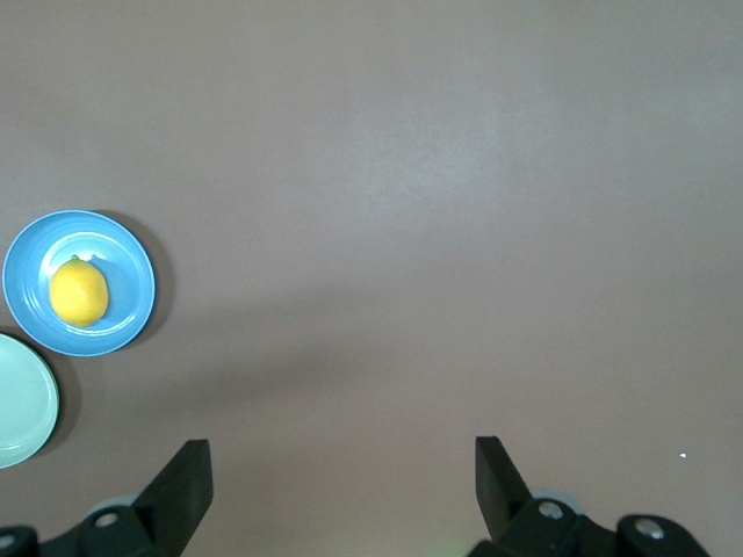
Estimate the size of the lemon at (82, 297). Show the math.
Real span: about 7.8 cm
Opposite edges: (56, 271), (101, 317)
Span in pixels = sqrt((101 - 56)^2 + (317 - 271)^2) = 64 px
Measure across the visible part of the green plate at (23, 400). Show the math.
Real span: about 15.5 cm
Opposite edges: (30, 347), (30, 457)
Span in pixels = 457 - 347 = 110 px
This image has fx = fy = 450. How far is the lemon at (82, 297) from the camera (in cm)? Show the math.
Depth = focal length * real span / span in pixels = 450 * 7.8 / 64 = 54.8 cm
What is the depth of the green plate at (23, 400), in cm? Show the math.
Depth = focal length * real span / span in pixels = 450 * 15.5 / 110 = 63.4 cm
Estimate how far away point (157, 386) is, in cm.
63.5
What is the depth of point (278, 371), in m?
0.638
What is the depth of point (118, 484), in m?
0.651
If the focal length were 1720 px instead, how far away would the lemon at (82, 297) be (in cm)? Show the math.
Depth = focal length * real span / span in pixels = 1720 * 7.8 / 64 = 209.6 cm
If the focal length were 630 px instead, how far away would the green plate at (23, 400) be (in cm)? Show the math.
Depth = focal length * real span / span in pixels = 630 * 15.5 / 110 = 88.8 cm
